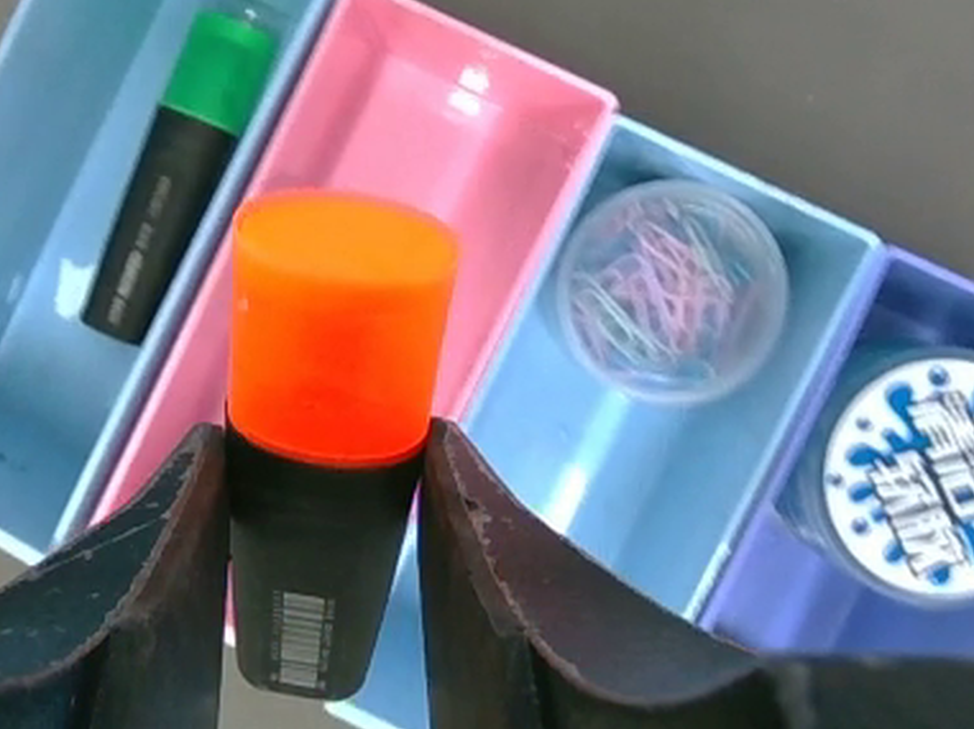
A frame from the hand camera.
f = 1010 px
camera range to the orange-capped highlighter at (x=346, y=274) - 118 millimeters
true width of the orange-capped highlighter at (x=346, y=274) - 26 millimeters
